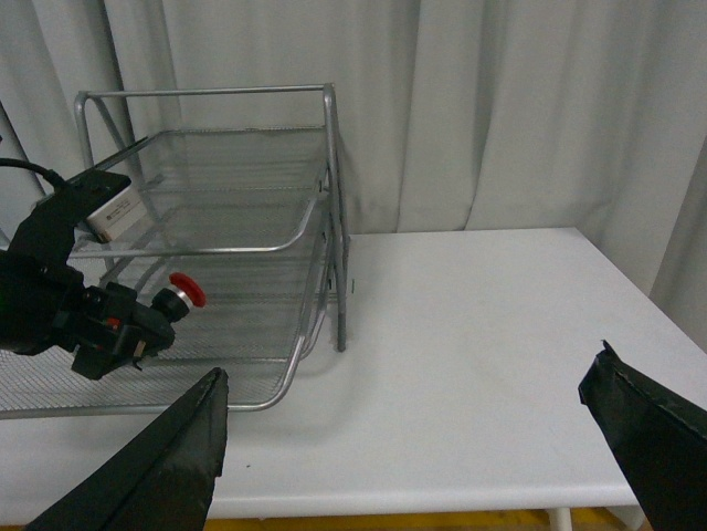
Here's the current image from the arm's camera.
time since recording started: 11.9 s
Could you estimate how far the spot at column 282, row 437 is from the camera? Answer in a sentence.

The range from the camera to the spot at column 282, row 437 is 16 inches.

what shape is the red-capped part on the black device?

it's round, like a knob.

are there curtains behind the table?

yes, pale ones

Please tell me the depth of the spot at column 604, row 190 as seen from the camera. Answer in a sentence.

The spot at column 604, row 190 lies at roughly 27 inches from the camera.

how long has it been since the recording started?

11.9 seconds

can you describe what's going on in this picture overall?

a two-tier silver metal mesh rack stands on the left side of a white table, with pale curtains hanging behind it. a black robot arm or device with a red-topped knob reaches in from the left, in front of the rack. two dark gripper fingers poke in from the bottom corners, and the right side of the table is empty.

